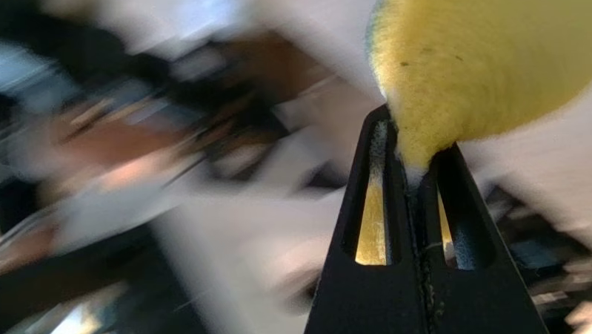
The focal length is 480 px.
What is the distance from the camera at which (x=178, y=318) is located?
250mm

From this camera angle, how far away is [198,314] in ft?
0.809

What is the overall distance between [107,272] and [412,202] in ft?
0.703

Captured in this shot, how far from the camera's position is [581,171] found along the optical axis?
0.293m

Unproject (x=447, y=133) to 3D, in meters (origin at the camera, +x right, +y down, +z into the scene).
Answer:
(0.037, -0.008, 0.113)

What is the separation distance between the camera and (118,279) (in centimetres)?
27.8

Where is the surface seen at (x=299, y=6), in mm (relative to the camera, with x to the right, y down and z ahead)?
(4, -171, 506)

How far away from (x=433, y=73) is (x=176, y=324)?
19.2cm

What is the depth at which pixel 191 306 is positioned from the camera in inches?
9.87

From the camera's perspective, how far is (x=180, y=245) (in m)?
0.272

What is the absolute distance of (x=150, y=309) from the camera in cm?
26.0

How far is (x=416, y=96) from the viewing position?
0.113m

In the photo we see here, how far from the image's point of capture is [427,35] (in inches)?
4.37

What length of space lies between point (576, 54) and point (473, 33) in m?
0.030

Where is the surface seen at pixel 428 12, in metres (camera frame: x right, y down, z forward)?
(0.032, -0.037, 0.111)
